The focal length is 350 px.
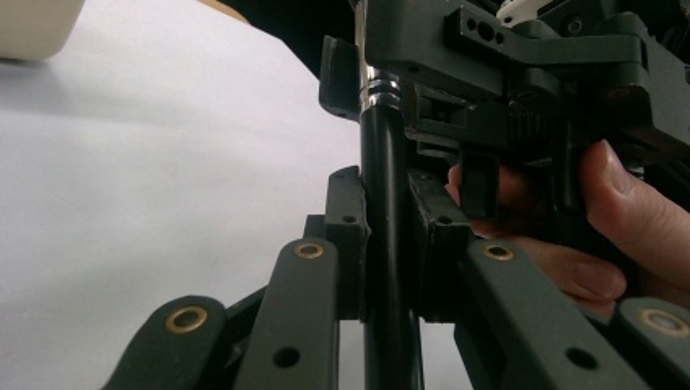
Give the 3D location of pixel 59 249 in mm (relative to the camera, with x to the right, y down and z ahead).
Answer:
(-98, 19, 121)

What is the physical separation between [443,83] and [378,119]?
0.061ft

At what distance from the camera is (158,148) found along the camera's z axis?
0.191 meters

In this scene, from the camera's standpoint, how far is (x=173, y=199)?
0.565ft

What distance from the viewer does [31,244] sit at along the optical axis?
116mm

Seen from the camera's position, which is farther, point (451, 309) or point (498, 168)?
point (498, 168)

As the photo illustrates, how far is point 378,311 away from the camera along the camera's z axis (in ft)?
0.256

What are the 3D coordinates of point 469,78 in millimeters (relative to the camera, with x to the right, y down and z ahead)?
(32, -30, 90)

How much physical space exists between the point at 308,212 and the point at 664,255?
0.619 feet

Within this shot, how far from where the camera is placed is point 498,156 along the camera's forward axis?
15.6 cm

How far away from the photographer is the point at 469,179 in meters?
0.151

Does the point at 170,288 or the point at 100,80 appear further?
the point at 100,80

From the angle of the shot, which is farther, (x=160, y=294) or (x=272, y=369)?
(x=160, y=294)

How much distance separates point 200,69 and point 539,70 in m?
0.275

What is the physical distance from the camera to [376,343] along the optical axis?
3.02 inches

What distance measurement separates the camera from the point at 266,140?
0.285 metres

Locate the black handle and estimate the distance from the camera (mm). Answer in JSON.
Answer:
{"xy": [384, 161], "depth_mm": 86}

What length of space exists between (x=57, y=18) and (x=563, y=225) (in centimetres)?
23.8
